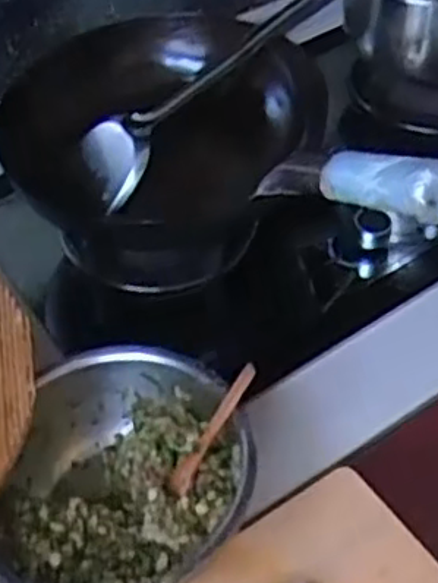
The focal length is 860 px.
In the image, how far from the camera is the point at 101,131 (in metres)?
0.86

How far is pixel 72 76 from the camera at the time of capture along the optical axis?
0.87 meters

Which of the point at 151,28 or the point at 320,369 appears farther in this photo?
the point at 151,28

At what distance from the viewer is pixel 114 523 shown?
0.66 meters

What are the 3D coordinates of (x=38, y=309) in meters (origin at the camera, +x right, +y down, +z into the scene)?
(-0.229, 0.022, 1.099)

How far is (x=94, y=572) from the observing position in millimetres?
623

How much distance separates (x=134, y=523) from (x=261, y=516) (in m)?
0.10

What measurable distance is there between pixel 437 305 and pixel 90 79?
418 millimetres

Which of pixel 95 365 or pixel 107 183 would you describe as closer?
pixel 95 365

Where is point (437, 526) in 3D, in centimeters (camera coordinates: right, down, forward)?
(25.6, 27.4, 104.4)

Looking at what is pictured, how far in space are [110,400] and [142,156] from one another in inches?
10.11

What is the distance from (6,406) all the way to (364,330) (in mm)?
338

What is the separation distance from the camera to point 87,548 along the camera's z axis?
2.103ft

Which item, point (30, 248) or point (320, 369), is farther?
point (30, 248)

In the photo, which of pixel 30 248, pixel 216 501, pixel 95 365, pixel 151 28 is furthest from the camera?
pixel 30 248

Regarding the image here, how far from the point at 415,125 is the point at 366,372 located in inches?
14.27

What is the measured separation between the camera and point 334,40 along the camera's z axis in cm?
114.4

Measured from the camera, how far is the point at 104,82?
2.903 ft

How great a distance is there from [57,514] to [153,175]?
34.5 cm

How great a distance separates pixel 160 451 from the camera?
0.68 m

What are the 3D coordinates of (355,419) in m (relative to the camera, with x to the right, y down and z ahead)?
(0.117, 0.109, 0.756)

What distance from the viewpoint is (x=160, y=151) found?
856 millimetres

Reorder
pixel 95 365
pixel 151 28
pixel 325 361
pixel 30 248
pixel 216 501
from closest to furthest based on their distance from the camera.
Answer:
pixel 216 501 → pixel 95 365 → pixel 325 361 → pixel 151 28 → pixel 30 248
